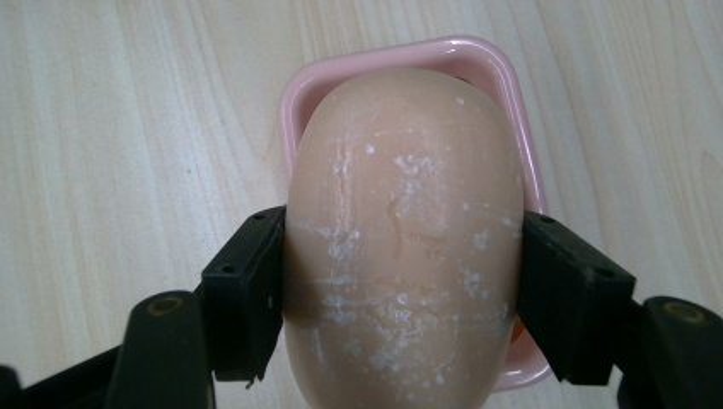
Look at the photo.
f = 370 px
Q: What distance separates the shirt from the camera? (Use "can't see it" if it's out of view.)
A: can't see it
